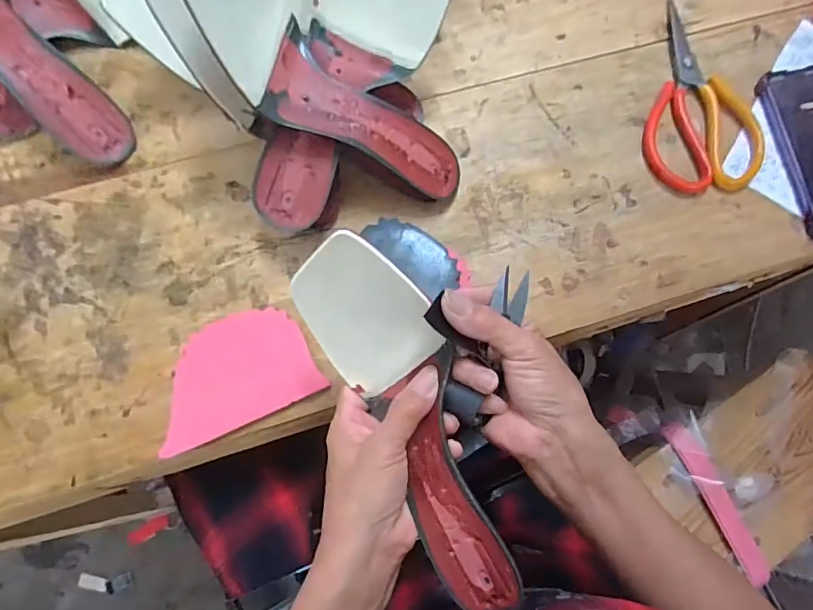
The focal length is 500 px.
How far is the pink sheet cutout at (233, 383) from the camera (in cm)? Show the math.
Edge pixels: (158, 456), (328, 379)
Actual span ≈ 14.7 cm
Apparent span = √((328 − 158)² + (456 − 379)²) = 187 px
Depth = focal length × actual span / apparent span = 500 × 14.7 / 187 = 39.3 cm
